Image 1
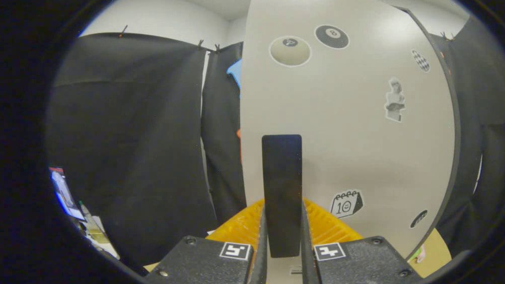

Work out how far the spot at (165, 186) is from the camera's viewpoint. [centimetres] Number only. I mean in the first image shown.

90.8

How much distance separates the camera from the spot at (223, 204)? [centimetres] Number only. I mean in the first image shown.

112.4

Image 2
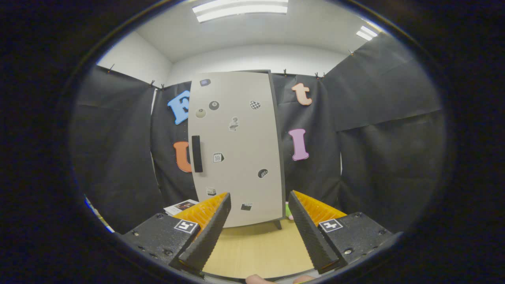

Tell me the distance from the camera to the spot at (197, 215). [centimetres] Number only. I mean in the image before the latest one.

104.1

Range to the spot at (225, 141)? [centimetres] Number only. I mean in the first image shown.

109.8

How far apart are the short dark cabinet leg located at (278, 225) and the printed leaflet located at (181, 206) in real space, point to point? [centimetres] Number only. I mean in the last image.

66.1

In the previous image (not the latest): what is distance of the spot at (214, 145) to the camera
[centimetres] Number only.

113.3

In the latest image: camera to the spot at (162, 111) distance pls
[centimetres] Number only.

99.9

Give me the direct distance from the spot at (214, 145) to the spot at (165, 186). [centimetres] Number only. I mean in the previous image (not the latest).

48.1

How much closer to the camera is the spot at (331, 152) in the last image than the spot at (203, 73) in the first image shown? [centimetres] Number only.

18.0

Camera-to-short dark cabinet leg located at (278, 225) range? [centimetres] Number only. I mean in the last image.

56.2

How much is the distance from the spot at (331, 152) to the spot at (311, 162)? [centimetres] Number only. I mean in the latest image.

23.1

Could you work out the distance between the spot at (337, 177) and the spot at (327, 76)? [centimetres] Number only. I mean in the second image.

116.2

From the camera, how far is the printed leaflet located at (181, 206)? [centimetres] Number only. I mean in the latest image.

66.8

